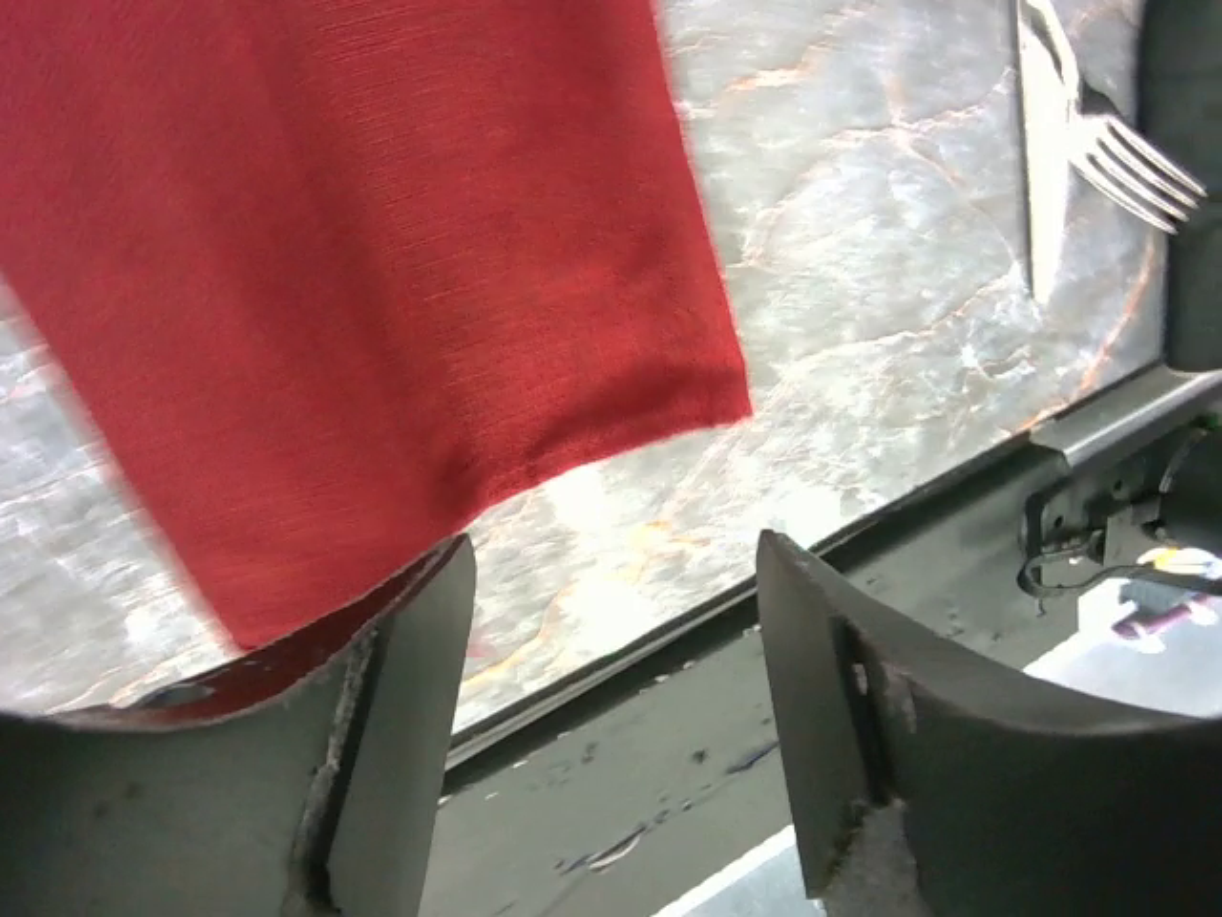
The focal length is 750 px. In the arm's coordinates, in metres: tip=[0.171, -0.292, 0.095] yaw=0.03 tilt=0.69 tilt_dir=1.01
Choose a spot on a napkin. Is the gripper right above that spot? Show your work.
Napkin: at (365, 287)
Going straight down, the gripper lands at: (498, 445)
Gap right in the picture ≈ -0.034 m
Gap up in the picture ≈ 0.047 m
Picture right, in the arm's axes = (cos(yaw), sin(yaw)) = (cos(0.03), sin(0.03)) = (1.000, 0.030)
Picture up, in the arm's axes = (-sin(yaw), cos(yaw)) = (-0.030, 1.000)
Move = gap right × picture right + gap up × picture up = -0.034 × (1.000, 0.030) + 0.047 × (-0.030, 1.000) = (-0.035, 0.046) m
New position = tip + move = (0.171, -0.292) + (-0.035, 0.046) = (0.136, -0.246) m
Distance to move = √((-0.035)² + 0.046²) = 0.058 m
Lined up (within 0.02 m)? 0.058 ≥ 0.02, so no
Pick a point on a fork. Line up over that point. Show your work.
Fork: at (1127, 161)
Going straight down, the gripper lands at: (498, 445)
Gap right in the picture ≈ 0.257 m
Gap up in the picture ≈ 0.083 m
Picture right, in the arm's axes = (cos(yaw), sin(yaw)) = (cos(0.03), sin(0.03)) = (1.000, 0.030)
Picture up, in the arm's axes = (-sin(yaw), cos(yaw)) = (-0.030, 1.000)
Move = gap right × picture right + gap up × picture up = 0.257 × (1.000, 0.030) + 0.083 × (-0.030, 1.000) = (0.255, 0.091) m
New position = tip + move = (0.171, -0.292) + (0.255, 0.091) = (0.426, -0.201) m
Distance to move = √(0.255² + 0.091²) = 0.271 m
Lined up to begin with (within 0.02 m)? 0.271 ≥ 0.02, so no
